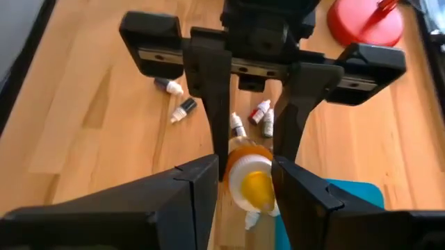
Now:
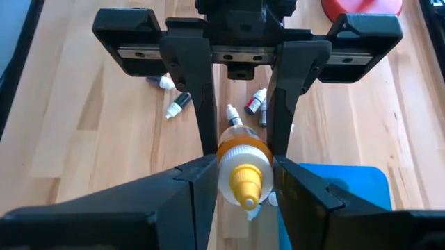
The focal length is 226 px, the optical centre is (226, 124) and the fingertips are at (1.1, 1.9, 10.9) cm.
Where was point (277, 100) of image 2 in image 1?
[288, 115]
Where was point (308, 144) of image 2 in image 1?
[308, 158]
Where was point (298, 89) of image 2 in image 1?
[309, 107]
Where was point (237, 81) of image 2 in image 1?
[242, 91]
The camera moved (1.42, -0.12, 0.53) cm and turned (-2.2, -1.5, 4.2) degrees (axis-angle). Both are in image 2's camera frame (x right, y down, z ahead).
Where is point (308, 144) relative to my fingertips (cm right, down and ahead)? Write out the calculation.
Match in image 1: (308, 158)
Lens distortion: small
Without the rotation = (308, 158) rotated by (2.2, 1.5, -4.2) degrees = (316, 143)
Disparity in x = 316 - 308 = 8 px, too small to triangulate
Depth by eye ≈ 34.1 cm
Right of the camera = (x - centre x) * depth / focal length = (308 - 226) * 34.1 / 226 = 12.4 cm
Down from the camera = (y - centre y) * depth / focal length = (144 - 124) * 34.1 / 226 = 3.0 cm
From the fingertips = (right, down, depth) - fingertips = (12.4, 3.0, 34.1) - (1.1, 1.9, 10.9) = (11.3, 1.1, 23.2) cm
Between the fingers? no
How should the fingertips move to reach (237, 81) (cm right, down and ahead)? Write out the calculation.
Match in image 1: (242, 91)
Lens distortion: small
Without the rotation = (242, 91) rotated by (2.2, 1.5, -4.2) degrees = (245, 81)
Disparity in x = 245 - 237 = 8 px, too small to triangulate
Depth by eye ≈ 35.7 cm
Right of the camera = (x - centre x) * depth / focal length = (237 - 226) * 35.7 / 226 = 1.7 cm
Down from the camera = (y - centre y) * depth / focal length = (81 - 124) * 35.7 / 226 = -6.8 cm
From the fingertips = (right, down, depth) - fingertips = (1.7, -6.8, 35.7) - (1.1, 1.9, 10.9) = (0.6, -8.7, 24.8) cm
Between the fingers? no
